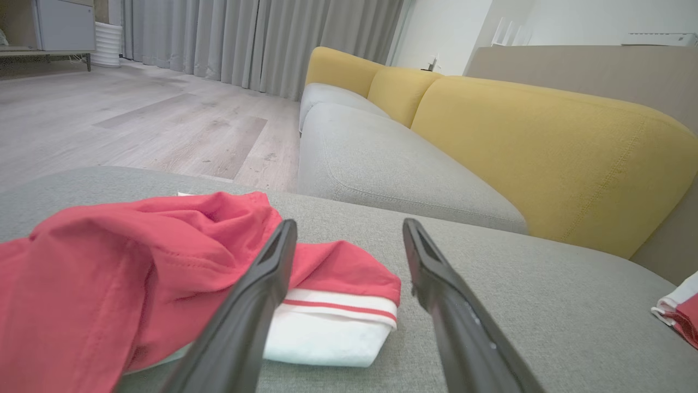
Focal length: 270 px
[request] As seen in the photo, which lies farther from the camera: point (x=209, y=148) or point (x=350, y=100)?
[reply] Point (x=350, y=100)
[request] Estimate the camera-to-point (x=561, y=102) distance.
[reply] 74.3 centimeters
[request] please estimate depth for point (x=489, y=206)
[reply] 66.9 centimeters
